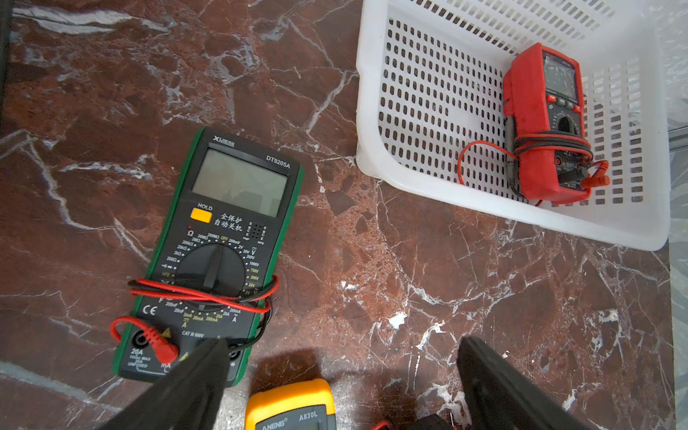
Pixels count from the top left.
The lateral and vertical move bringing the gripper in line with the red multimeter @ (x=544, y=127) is twenty-three centimetres to the right and five centimetres up.
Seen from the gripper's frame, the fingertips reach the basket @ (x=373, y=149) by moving two centimetres to the right, six centimetres up and eight centimetres forward.
